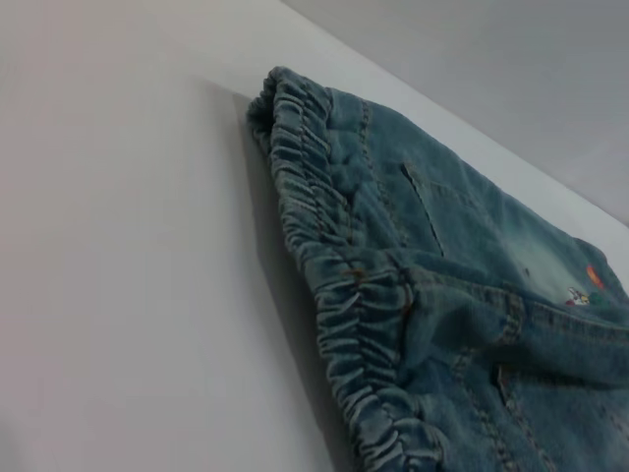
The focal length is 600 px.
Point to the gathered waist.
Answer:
(334,296)

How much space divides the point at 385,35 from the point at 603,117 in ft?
1.02

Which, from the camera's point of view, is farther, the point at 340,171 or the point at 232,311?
the point at 340,171

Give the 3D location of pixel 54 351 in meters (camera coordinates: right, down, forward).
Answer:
(-0.079, 0.036, 0.188)

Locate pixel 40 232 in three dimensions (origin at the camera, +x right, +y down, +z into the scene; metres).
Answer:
(-0.093, -0.002, 0.208)

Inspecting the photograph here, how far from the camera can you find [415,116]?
1.787 ft

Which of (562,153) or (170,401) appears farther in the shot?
(562,153)

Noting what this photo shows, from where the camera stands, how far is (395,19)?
0.51m

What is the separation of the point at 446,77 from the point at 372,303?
40.4cm

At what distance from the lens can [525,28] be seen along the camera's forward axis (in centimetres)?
54.4

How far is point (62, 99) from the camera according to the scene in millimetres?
250

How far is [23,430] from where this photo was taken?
16.9cm

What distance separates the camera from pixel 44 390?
17.9cm

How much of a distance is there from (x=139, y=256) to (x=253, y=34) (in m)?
0.23

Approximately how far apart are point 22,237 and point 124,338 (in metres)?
0.05

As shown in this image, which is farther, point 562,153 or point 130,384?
point 562,153

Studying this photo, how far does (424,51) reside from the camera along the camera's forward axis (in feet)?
1.79

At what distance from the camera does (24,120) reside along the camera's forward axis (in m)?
0.23
